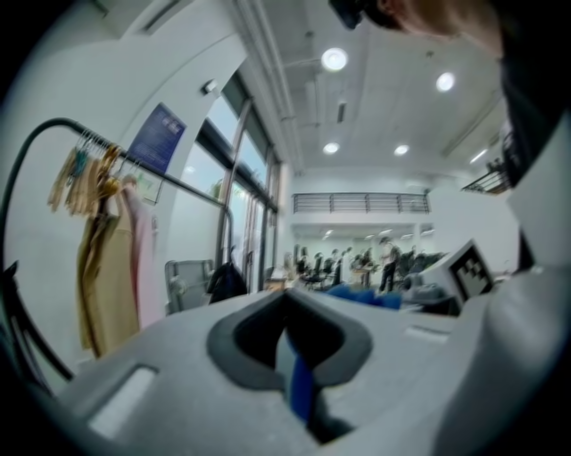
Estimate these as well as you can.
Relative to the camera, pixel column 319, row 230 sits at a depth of 5.5 metres.
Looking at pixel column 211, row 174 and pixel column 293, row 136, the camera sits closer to pixel column 211, row 174.
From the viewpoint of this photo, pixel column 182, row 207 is 1.2 metres away.
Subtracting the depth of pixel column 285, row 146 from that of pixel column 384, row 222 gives 0.7 metres.
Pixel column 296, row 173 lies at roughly 5.6 metres from the camera.
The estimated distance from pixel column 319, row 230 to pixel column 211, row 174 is 4.7 metres.
